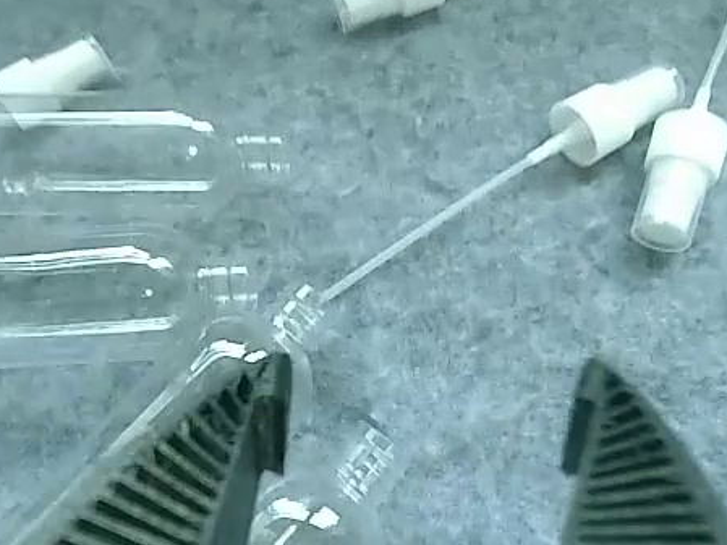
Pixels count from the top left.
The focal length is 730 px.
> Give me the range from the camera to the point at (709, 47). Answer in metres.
0.261
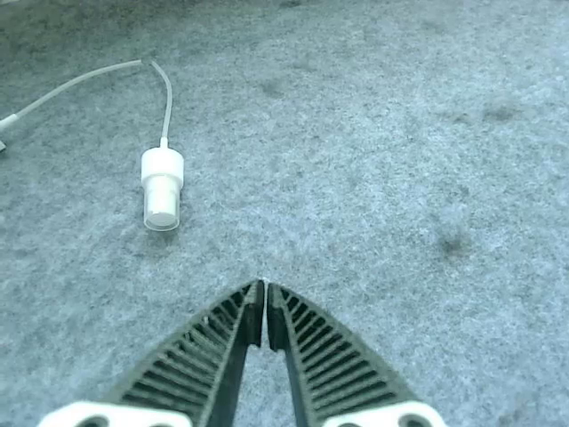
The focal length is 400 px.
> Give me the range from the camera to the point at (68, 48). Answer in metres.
0.303
